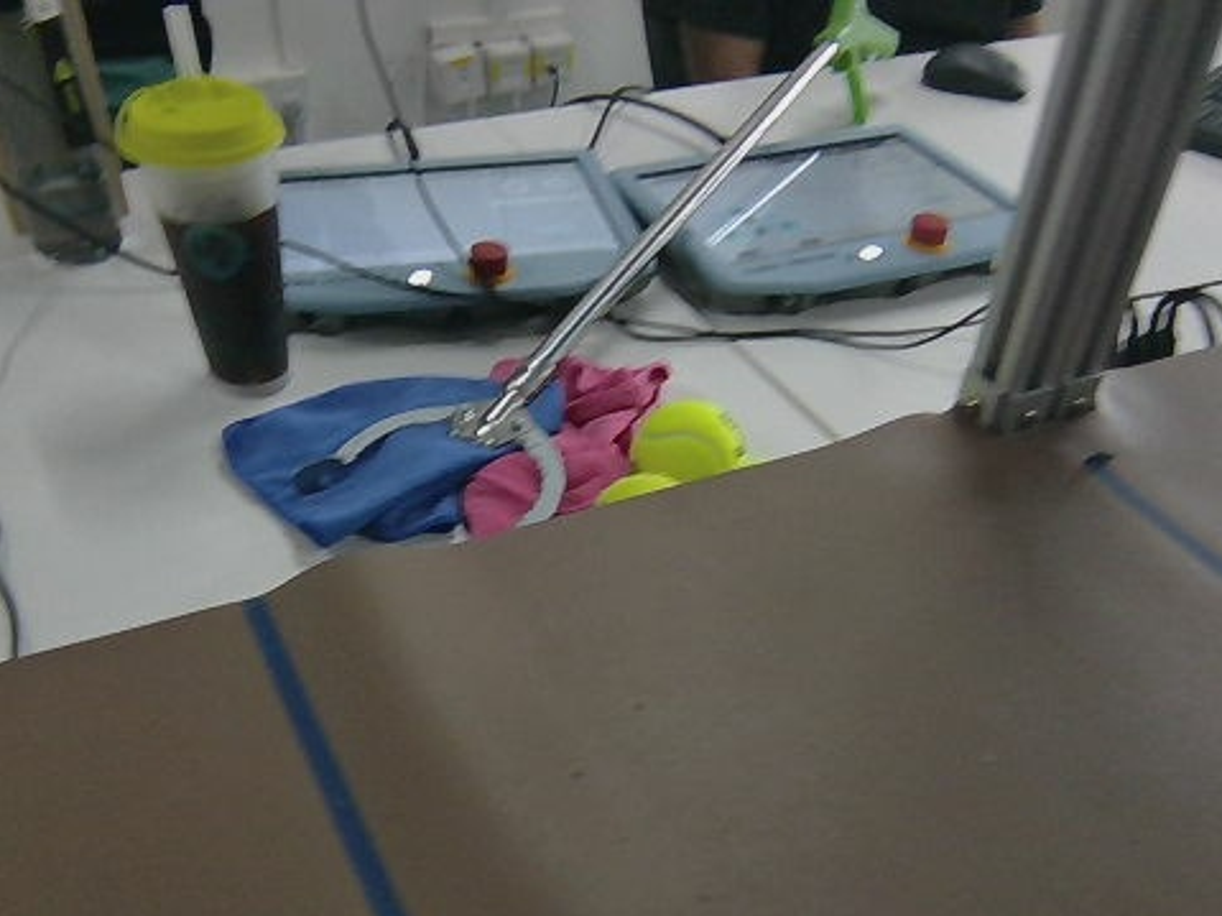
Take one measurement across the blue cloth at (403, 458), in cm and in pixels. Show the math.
Actual span ≈ 16.0 cm
Endpoints: (233, 471), (500, 451)
Span in the image = sqrt((500 - 233)^2 + (471 - 451)^2) = 268 px
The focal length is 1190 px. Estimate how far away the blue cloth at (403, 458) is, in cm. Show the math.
Distance from the camera = focal length * actual span / span in the image = 1190 * 16.0 / 268 = 71.0 cm
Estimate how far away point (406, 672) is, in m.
0.50
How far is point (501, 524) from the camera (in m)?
0.68
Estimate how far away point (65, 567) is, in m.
0.64
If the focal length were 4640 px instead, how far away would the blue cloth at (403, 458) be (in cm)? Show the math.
Distance from the camera = focal length * actual span / span in the image = 4640 * 16.0 / 268 = 277.0 cm
